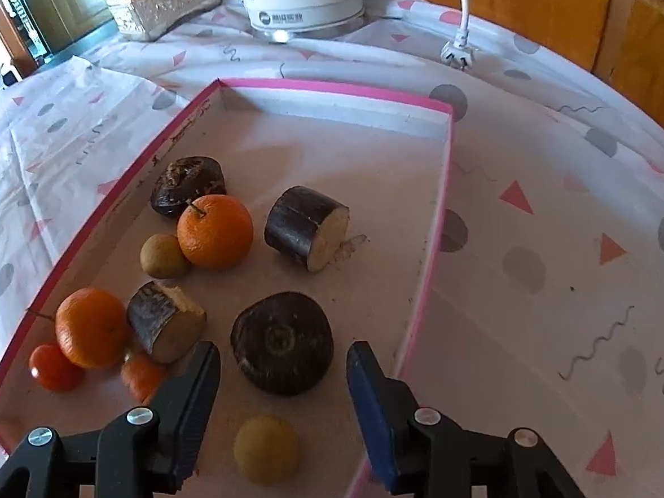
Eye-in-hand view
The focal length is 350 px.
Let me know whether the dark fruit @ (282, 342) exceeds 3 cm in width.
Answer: yep
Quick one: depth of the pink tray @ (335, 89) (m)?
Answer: 0.224
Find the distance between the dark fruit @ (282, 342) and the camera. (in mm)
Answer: 135
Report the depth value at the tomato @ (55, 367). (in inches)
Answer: 5.6
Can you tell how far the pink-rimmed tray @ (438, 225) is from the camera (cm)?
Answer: 14.5
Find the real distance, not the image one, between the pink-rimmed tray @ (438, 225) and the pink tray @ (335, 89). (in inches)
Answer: 5.3
